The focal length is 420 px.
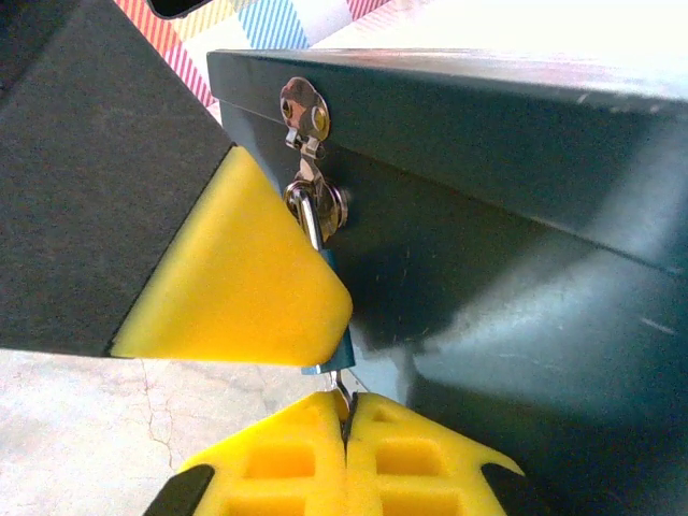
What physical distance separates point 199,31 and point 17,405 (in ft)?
1.713

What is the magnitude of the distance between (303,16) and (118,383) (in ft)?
1.986

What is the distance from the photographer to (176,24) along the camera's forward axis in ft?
1.844

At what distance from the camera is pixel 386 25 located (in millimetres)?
538

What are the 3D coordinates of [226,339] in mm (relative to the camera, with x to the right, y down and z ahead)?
(-17, 12, 63)

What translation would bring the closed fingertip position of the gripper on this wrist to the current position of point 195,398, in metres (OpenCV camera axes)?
(-0.070, 0.031, 0.106)

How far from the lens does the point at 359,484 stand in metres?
0.059

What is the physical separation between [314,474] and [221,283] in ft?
0.102

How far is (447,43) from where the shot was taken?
16.24 inches

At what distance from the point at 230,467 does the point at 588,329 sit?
0.053 metres

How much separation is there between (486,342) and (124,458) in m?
0.188

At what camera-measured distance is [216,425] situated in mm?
183

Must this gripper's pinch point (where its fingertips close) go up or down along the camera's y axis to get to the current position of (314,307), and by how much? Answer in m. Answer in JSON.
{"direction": "up", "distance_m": 0.026}

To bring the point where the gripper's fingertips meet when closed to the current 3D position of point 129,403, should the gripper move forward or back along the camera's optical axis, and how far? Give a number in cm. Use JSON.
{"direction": "forward", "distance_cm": 11.9}

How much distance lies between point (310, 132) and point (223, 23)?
60.7cm

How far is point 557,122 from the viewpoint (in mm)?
42

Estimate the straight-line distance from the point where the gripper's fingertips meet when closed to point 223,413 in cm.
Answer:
11.3

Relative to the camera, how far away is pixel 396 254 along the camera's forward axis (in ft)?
0.268

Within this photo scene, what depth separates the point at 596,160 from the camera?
0.041m

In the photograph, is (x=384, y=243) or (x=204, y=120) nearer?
(x=204, y=120)

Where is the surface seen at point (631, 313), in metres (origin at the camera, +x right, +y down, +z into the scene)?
(0.032, 0.006, 0.045)

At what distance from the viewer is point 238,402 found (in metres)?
0.188

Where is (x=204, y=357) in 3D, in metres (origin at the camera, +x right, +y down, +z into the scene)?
(-0.020, 0.014, 0.062)

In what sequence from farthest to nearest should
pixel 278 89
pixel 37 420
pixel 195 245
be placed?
pixel 37 420, pixel 278 89, pixel 195 245

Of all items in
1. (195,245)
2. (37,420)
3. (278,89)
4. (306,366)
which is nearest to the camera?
(195,245)

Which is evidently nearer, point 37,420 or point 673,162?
point 673,162

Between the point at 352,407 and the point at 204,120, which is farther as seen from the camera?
the point at 352,407
